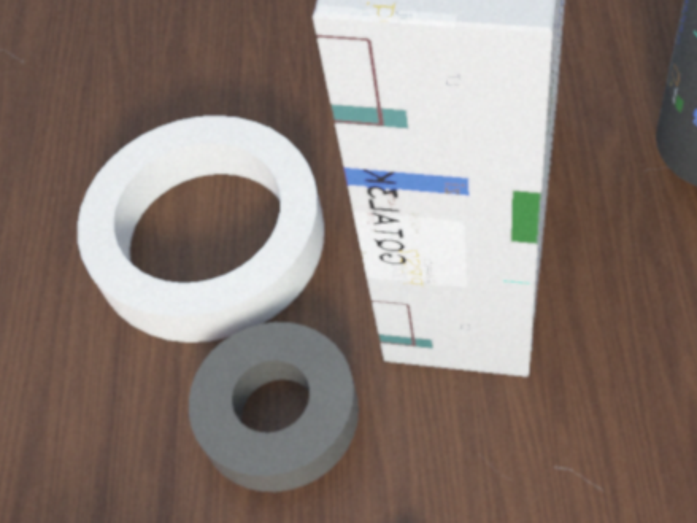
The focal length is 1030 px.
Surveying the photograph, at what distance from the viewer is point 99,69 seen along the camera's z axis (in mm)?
553

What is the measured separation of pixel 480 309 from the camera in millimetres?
388

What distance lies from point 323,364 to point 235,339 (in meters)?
0.04

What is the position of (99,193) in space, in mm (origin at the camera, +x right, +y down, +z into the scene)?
(-113, -31, 479)

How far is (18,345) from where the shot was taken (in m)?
0.47

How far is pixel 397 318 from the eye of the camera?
1.335 feet

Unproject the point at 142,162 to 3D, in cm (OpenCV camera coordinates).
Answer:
(-9.5, -4.6, 48.6)

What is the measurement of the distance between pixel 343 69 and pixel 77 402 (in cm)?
23.3

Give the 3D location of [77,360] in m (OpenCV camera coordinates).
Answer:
(-0.119, 0.043, 0.463)

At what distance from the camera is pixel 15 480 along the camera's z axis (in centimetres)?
43.7

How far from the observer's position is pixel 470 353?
1.385ft

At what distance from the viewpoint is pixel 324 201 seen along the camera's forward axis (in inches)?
19.35

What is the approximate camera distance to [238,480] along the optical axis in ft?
1.37

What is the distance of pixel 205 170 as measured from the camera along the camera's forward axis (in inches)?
19.90
